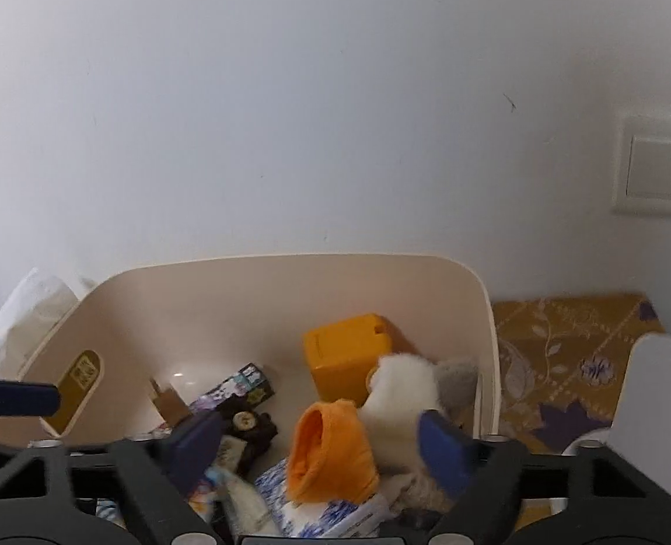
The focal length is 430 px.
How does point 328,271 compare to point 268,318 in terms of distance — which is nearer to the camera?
point 328,271

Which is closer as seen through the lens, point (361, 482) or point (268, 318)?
point (361, 482)

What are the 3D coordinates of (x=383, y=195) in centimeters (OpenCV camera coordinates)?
(3.7, -6.0, 34.6)

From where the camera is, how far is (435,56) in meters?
0.274

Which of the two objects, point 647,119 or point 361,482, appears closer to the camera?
point 361,482

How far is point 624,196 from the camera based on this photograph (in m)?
0.303

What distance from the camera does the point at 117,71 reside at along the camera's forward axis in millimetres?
304

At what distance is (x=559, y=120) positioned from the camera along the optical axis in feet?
0.927

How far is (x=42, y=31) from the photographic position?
0.280 m

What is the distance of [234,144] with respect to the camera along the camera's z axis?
0.337m

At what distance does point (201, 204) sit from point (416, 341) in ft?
0.715

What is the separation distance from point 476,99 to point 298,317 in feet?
0.661

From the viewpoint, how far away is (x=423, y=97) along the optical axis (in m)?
0.294

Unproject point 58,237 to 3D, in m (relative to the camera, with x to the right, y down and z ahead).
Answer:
(-0.303, -0.046, 0.422)

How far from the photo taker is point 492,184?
32.5 centimetres

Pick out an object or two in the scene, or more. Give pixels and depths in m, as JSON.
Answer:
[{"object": "orange block", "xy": [348, 354], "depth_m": 0.260}, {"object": "blue-and-white packet", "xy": [329, 509], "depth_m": 0.176}]

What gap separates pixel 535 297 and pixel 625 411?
0.224 m

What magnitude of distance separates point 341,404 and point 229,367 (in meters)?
0.182
